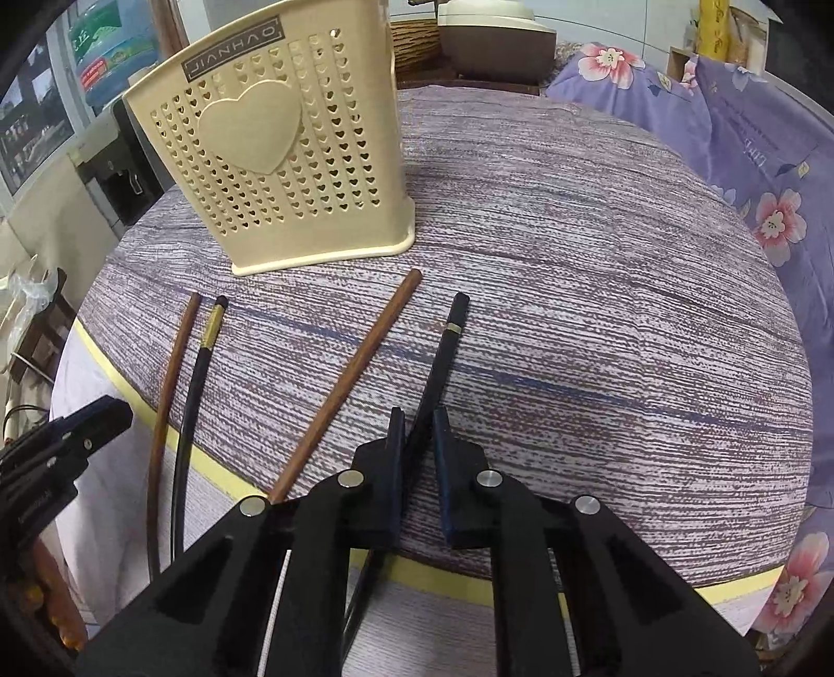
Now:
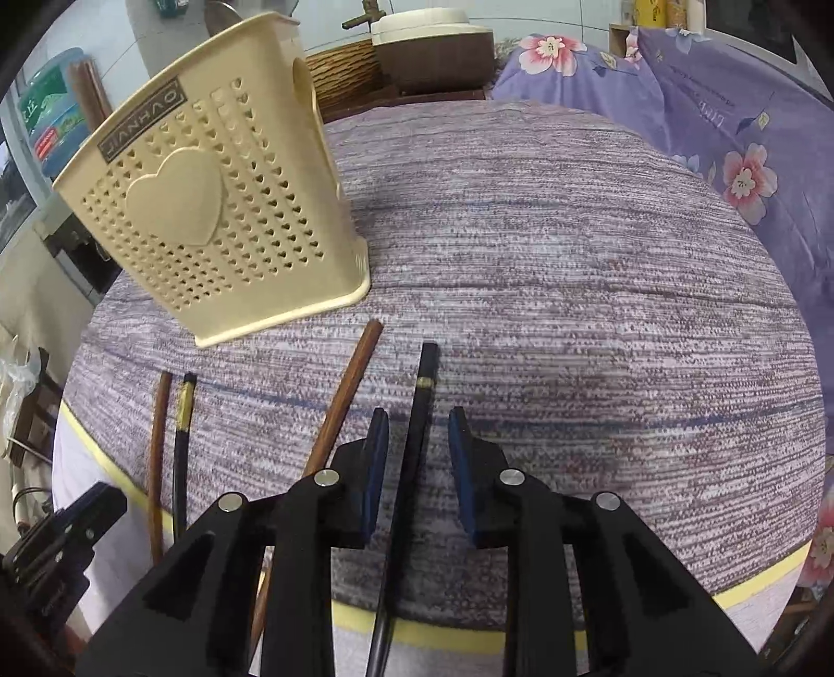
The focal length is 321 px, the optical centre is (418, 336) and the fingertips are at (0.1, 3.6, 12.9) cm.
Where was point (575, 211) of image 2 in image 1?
[610, 211]
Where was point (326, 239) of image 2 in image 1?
[385, 188]
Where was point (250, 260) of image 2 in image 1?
[309, 196]
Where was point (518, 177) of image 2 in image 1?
[563, 172]
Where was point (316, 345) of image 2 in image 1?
[355, 285]
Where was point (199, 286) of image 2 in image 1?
[251, 214]
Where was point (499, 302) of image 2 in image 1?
[532, 275]
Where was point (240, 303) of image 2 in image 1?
[286, 237]
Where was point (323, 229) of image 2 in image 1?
[385, 178]
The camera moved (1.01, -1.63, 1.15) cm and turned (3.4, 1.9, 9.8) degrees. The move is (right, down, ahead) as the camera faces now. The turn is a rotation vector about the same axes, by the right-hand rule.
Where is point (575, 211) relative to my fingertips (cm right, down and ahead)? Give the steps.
Match in image 1: (610, 211)
Lens distortion: too large to triangulate
Depth ~ 19.4 cm
Right of the camera ~ 11.0 cm
Down from the camera ~ -8.8 cm
From the fingertips = (right, down, depth) - fingertips = (11.0, -8.8, 19.4) - (0.1, 3.6, 12.9) = (10.9, -12.4, 6.5) cm
Would closing now pinch that exact spot? no
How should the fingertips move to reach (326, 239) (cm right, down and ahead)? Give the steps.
Match in image 1: (385, 188)
Lens distortion: small
Without the rotation = (385, 188) rotated by (-3.4, -1.9, -9.8) degrees = (353, 218)
Disparity in x = 353 - 326 = 27 px
Pixels from centre = 353 - 418 = -65 px
Depth = (focal length * move right - pixels from centre * move ahead) / disparity = (321 * 1.01 - (-65) * 1.15) / 27 = (324.21 - (-74.75)) / 27 = 398.96 / 27 = 14.8 cm
Right of the camera ~ -4.5 cm
Down from the camera ~ -4.8 cm
From the fingertips = (right, down, depth) - fingertips = (-4.5, -4.8, 14.8) - (0.1, 3.6, 12.9) = (-4.6, -8.4, 1.9) cm
Would closing now pinch that exact spot? no
